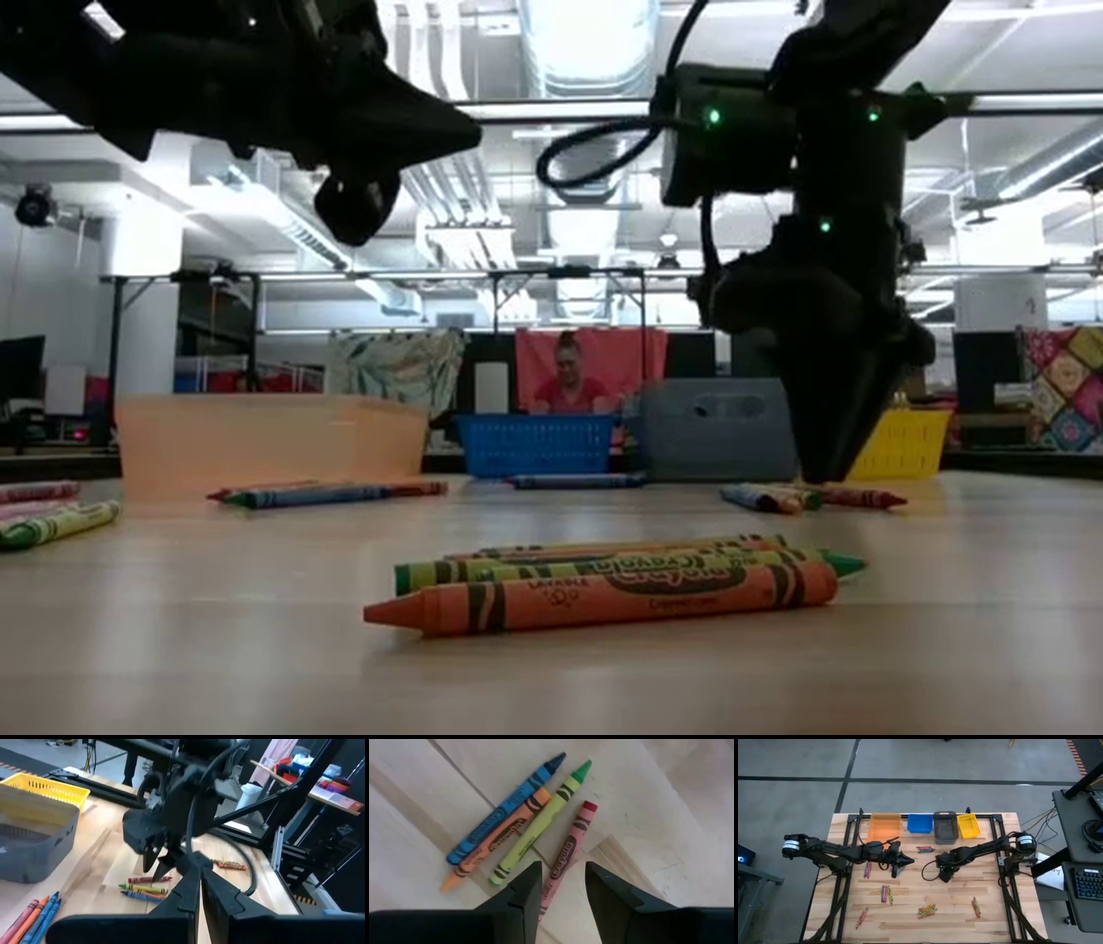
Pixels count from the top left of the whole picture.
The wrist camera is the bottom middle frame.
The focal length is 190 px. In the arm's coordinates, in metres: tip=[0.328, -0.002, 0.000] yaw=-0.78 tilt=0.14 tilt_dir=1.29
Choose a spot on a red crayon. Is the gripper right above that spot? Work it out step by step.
Red crayon: at (565, 856)
Where the gripper would land: (568, 866)
Gap right in the picture ≈ -0.002 m
Gap up in the picture ≈ 0.006 m
Picture right, in the arm's axes = (cos(yaw), sin(yaw)) = (cos(-0.78), sin(-0.78)) = (0.711, -0.703)
Picture up, in the arm's axes = (-sin(yaw), cos(yaw)) = (0.703, 0.711)
Move = gap right × picture right + gap up × picture up = -0.002 × (0.711, -0.703) + 0.006 × (0.703, 0.711) = (0.003, 0.006) m
Target = tip + move = (0.328, -0.002) + (0.003, 0.006) = (0.331, 0.004) m
Length of the move = √(0.003² + 0.006²) = 0.007 m
Lined up (within 0.02 m)? 0.007 < 0.02, so yes
